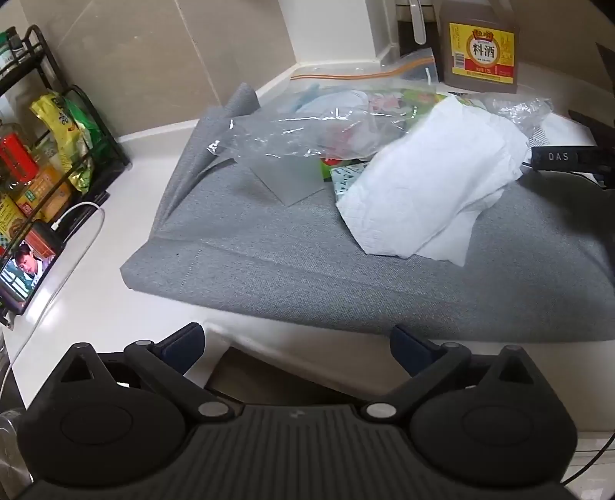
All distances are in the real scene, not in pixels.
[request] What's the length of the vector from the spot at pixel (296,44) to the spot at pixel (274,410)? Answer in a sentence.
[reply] The distance separating the spot at pixel (296,44) and the spot at pixel (274,410) is roughly 53.5 cm.
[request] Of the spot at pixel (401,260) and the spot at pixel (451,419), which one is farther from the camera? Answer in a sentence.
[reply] When the spot at pixel (451,419) and the spot at pixel (401,260) are compared by camera distance, the farther is the spot at pixel (401,260).
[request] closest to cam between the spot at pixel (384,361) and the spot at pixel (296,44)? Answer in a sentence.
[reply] Looking at the spot at pixel (384,361) and the spot at pixel (296,44), the camera sits closer to the spot at pixel (384,361).
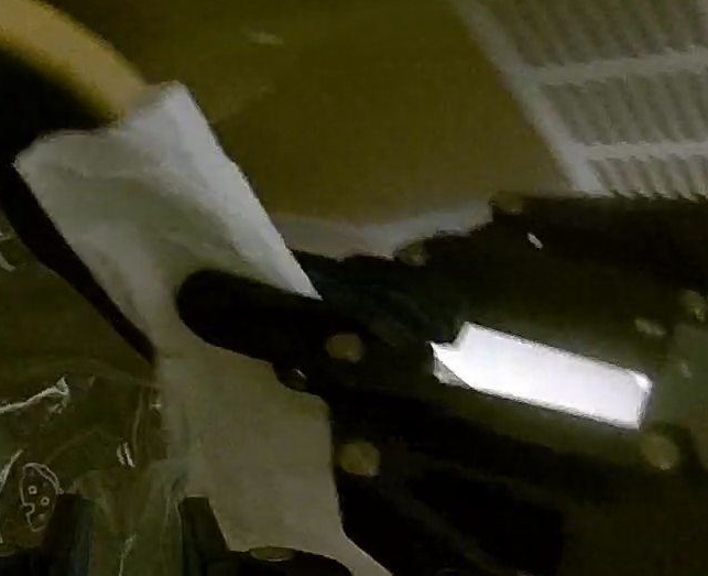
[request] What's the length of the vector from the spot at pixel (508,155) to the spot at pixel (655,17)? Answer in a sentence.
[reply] The distance separating the spot at pixel (508,155) and the spot at pixel (655,17) is roughly 8.8 cm.
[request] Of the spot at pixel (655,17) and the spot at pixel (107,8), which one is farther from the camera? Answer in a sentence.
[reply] When the spot at pixel (107,8) and the spot at pixel (655,17) are compared by camera distance, the farther is the spot at pixel (107,8).
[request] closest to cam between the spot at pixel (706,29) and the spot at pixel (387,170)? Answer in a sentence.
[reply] Looking at the spot at pixel (706,29) and the spot at pixel (387,170), the camera sits closer to the spot at pixel (706,29).
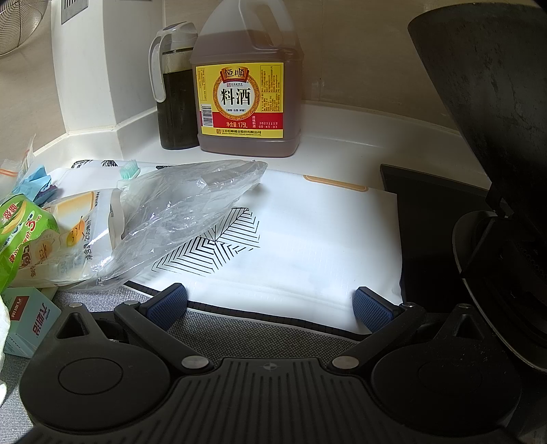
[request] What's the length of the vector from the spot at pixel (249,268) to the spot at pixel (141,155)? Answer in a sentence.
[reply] The distance separating the spot at pixel (249,268) and the spot at pixel (141,155) is roughly 30.0 cm.
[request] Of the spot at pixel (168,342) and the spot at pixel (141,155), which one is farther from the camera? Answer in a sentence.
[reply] When the spot at pixel (141,155) and the spot at pixel (168,342) are compared by camera distance, the farther is the spot at pixel (141,155).
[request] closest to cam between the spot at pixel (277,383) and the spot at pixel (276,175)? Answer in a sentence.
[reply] Looking at the spot at pixel (277,383) and the spot at pixel (276,175), the camera sits closer to the spot at pixel (277,383).
